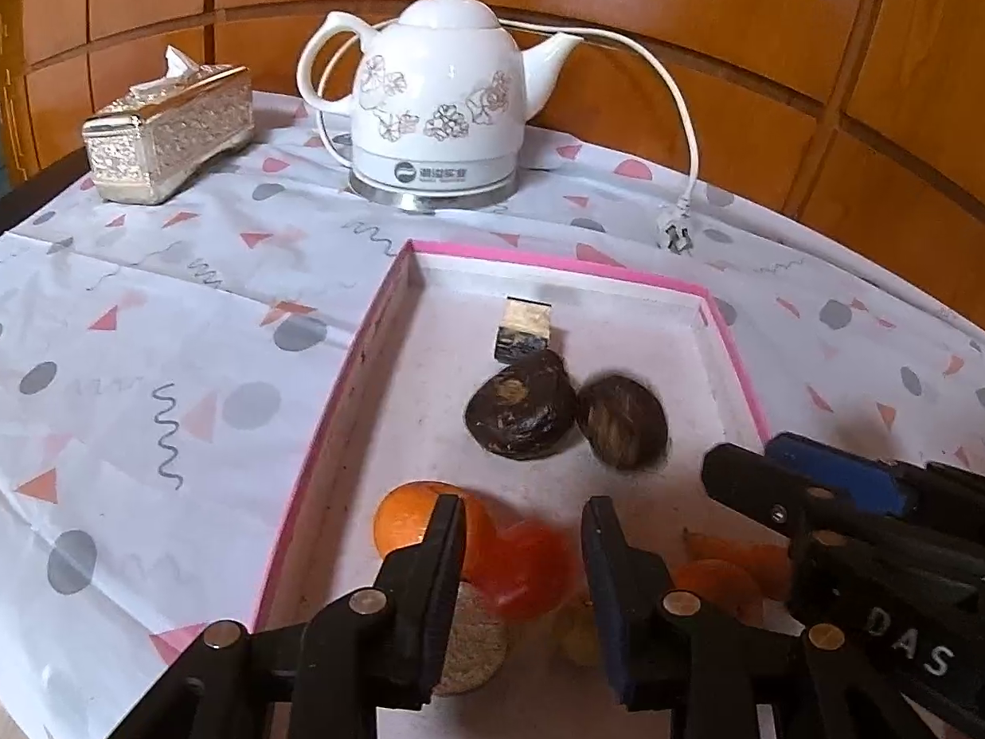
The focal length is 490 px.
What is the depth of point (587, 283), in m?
0.287
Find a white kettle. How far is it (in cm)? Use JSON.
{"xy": [438, 106], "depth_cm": 30.8}
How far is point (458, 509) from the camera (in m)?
0.111
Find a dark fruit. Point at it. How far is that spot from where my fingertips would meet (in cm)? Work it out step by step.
Where the fingertips would meet: pixel (520, 506), depth ≈ 13.1 cm
Dark fruit: pixel (517, 415), depth ≈ 19.2 cm
Forward = object depth - fingertip depth = 19.2 - 13.1 = 6.1 cm
Right of the fingertips ≈ -0.1 cm
Down from the fingertips ≈ -2.0 cm
Distance = √(forward² + right² + down²) = √(6.1² + (-0.1)² + (-2.0)²) = 6.4 cm
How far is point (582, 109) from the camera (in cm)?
43.5
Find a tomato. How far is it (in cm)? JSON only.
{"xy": [526, 569], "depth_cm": 13.9}
